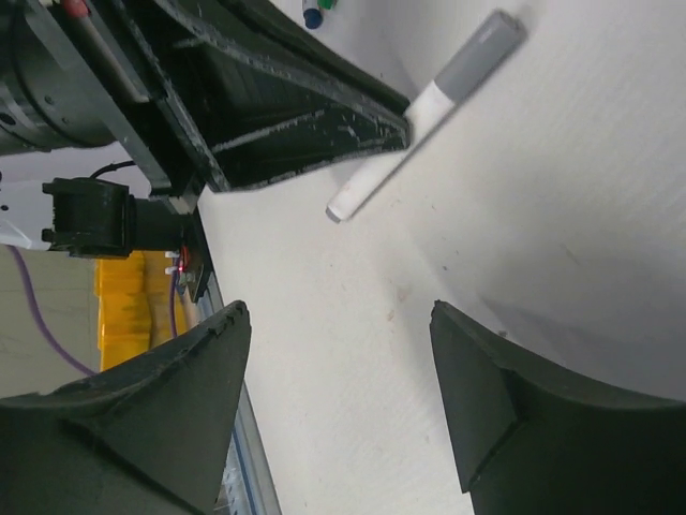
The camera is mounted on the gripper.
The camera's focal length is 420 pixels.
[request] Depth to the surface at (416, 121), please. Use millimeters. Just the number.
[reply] 168
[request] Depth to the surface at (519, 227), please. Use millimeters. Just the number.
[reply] 140
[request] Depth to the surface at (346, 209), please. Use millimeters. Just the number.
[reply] 212
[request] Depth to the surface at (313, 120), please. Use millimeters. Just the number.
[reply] 166
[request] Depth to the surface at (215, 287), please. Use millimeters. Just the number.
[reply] 437
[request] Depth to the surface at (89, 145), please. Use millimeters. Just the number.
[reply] 177
